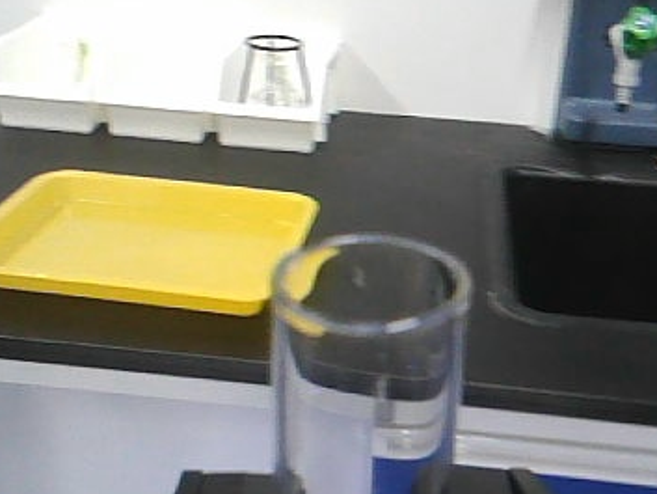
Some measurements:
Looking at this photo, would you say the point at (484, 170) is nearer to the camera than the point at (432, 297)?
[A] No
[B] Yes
[A] No
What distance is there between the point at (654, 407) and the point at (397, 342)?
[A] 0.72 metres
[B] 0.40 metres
[A] 0.72 metres
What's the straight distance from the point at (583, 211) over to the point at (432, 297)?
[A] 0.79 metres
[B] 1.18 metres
[B] 1.18 metres
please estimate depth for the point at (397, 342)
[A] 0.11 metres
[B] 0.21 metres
[A] 0.11 metres
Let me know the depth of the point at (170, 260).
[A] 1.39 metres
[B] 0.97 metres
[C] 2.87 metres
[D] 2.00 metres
[B] 0.97 metres
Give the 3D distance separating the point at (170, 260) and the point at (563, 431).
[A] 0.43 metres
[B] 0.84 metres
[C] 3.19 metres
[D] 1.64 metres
[A] 0.43 metres
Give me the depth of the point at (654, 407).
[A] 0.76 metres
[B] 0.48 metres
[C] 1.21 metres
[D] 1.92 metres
[A] 0.76 metres
